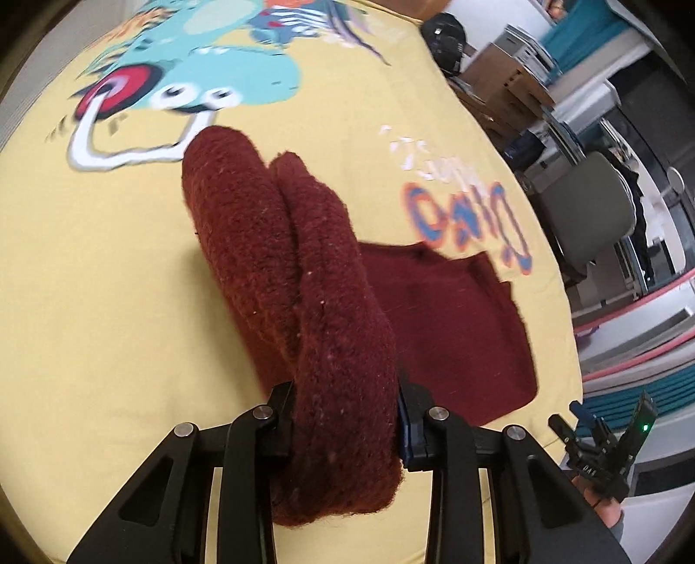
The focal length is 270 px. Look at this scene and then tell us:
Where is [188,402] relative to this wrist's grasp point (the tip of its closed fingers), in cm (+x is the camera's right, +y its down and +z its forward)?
(-14.5, 6.4, 6.5)

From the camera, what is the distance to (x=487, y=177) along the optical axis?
1.847 ft

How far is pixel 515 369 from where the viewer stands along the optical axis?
0.338 m

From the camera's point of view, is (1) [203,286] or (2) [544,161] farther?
(2) [544,161]

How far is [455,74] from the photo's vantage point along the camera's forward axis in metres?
1.119

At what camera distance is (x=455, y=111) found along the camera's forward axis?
2.230ft

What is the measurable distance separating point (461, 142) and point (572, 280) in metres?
0.990

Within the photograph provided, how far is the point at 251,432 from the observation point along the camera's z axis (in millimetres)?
65

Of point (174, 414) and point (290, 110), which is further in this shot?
point (290, 110)

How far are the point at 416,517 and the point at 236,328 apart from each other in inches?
12.30

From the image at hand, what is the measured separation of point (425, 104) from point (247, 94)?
0.498m

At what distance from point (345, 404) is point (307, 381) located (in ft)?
0.042

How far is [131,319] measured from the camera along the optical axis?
0.192 meters

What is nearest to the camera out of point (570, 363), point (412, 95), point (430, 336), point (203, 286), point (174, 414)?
point (174, 414)

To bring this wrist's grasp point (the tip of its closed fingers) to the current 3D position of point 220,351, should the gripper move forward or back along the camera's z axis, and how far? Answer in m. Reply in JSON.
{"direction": "forward", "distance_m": 0.092}

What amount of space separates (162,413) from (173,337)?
7.3cm

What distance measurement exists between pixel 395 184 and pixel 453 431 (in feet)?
1.259

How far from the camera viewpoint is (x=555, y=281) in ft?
1.819

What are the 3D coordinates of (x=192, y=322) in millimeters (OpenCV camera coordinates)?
(-146, 28, 219)

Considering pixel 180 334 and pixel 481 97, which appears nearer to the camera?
pixel 180 334

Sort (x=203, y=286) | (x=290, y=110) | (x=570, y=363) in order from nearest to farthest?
(x=203, y=286), (x=290, y=110), (x=570, y=363)

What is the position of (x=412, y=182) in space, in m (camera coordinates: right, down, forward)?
(0.104, -0.181, 0.404)

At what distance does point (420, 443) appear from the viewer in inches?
2.64

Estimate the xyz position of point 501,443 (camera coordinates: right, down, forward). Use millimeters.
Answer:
(45, 45, 61)

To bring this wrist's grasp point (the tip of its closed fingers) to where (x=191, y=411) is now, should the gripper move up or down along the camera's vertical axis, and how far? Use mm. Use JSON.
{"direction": "down", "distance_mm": 72}

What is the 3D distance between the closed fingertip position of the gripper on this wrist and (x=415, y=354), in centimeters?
17.4

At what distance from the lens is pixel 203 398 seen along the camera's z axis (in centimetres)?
20.3
